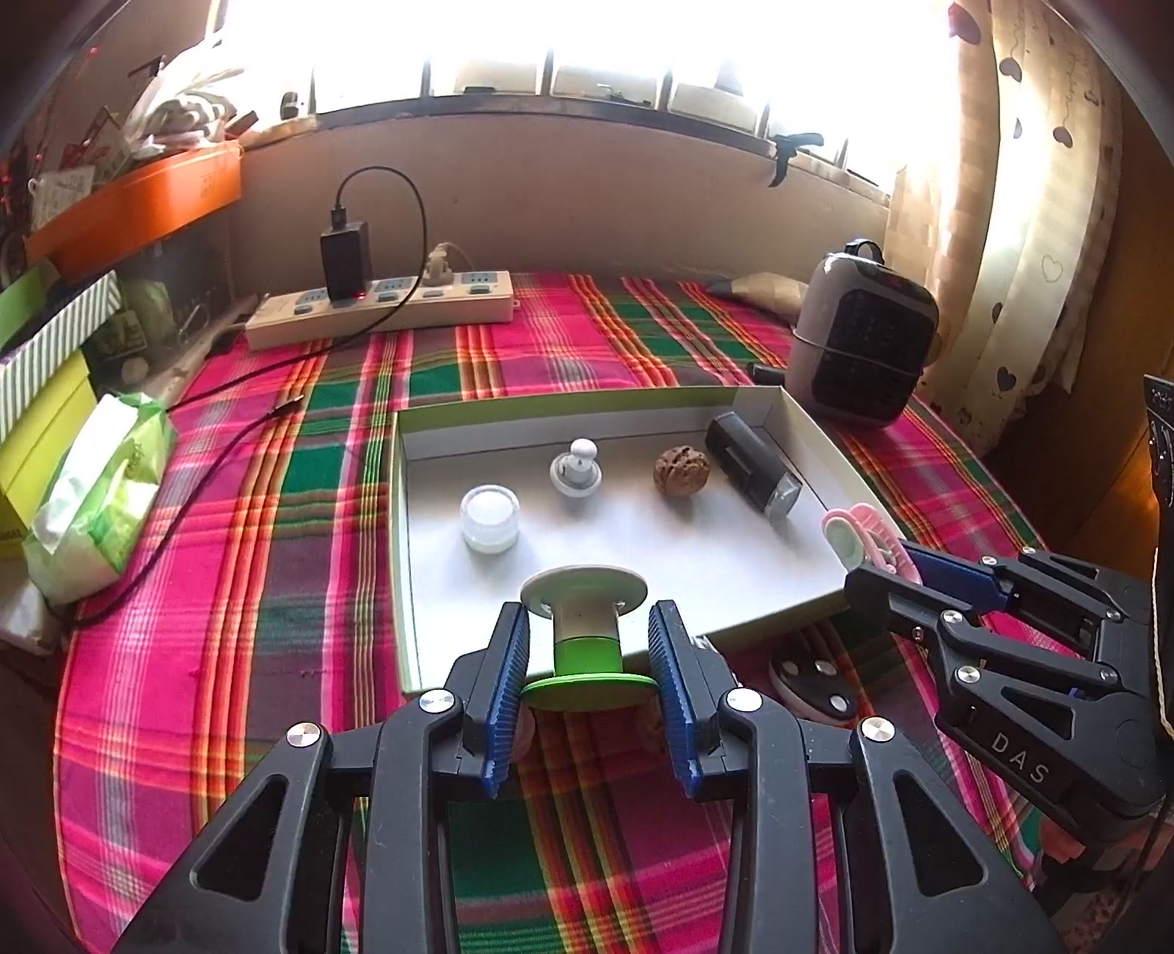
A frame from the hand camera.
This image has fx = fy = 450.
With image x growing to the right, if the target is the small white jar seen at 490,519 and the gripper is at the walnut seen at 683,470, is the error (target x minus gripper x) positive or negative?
negative
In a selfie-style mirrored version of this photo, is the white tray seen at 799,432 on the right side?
no
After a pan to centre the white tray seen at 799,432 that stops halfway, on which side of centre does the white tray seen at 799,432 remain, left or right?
right
